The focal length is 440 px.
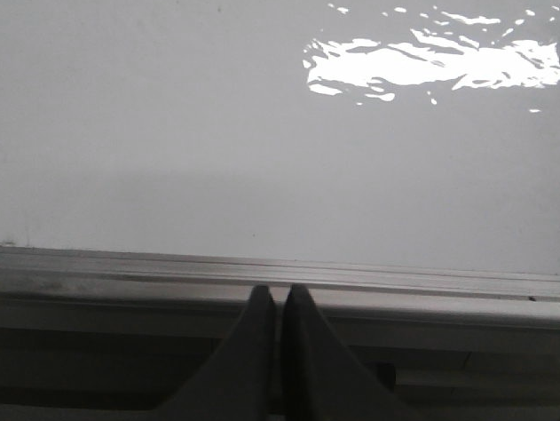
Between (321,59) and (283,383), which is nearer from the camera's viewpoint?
(283,383)

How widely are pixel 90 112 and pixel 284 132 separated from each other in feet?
0.285

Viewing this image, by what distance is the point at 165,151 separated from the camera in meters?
0.192

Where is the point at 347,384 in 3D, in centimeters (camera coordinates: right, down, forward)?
(1.1, 2.8, 7.3)

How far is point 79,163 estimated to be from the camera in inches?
7.54

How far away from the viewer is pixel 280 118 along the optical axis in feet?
0.632

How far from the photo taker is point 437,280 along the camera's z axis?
0.183 metres

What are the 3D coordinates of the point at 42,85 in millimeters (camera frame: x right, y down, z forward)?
(-106, -56, 196)

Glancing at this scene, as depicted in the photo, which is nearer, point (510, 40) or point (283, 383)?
point (283, 383)

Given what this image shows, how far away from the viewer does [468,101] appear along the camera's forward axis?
19.3 centimetres

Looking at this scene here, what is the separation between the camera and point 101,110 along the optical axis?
194 millimetres

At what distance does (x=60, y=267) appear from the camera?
0.183m

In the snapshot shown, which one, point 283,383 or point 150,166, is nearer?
point 283,383

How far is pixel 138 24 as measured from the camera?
0.199m

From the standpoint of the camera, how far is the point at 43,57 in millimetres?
197

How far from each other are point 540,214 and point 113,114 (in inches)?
7.47

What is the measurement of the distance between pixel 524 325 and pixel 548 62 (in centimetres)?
11.5

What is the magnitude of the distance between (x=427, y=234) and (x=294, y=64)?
9.5 cm

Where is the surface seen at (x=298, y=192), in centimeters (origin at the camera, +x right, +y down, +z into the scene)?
(0.8, -0.8, 18.9)

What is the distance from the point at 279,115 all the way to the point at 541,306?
0.134 meters
